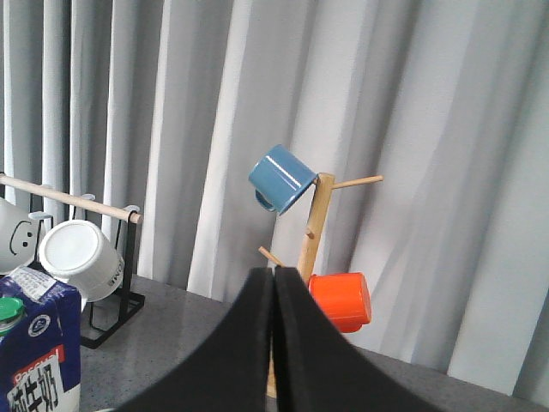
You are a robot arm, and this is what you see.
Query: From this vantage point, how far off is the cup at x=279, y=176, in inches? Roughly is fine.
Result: 21
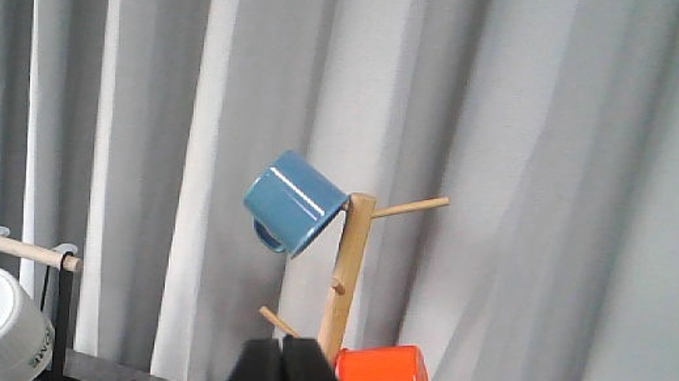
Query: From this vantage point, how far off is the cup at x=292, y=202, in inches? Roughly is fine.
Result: 21
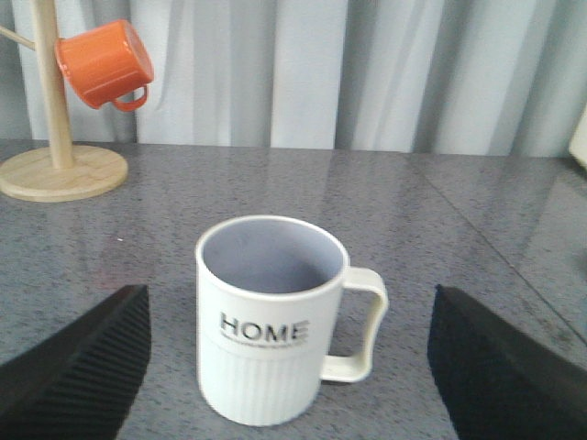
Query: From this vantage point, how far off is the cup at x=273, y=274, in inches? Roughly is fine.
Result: 12
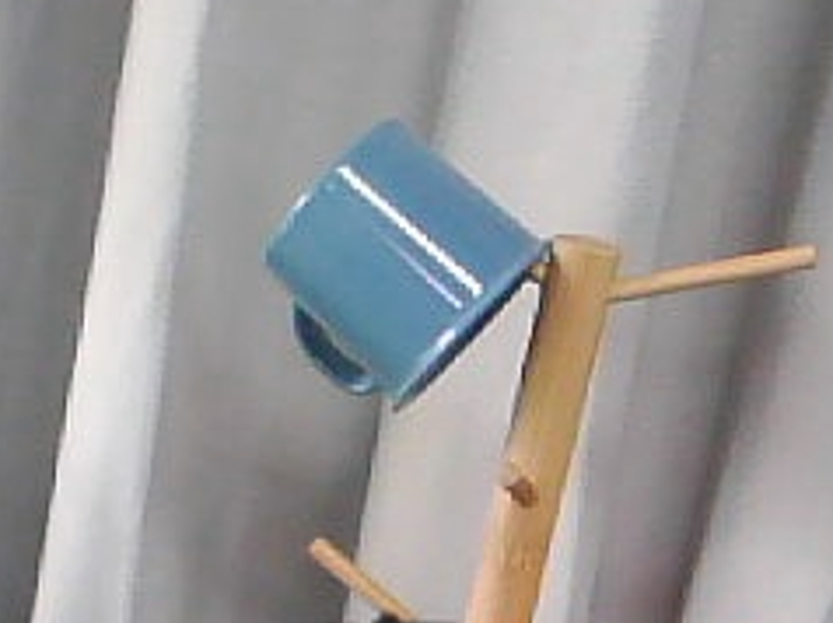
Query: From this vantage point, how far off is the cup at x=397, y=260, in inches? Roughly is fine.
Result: 21
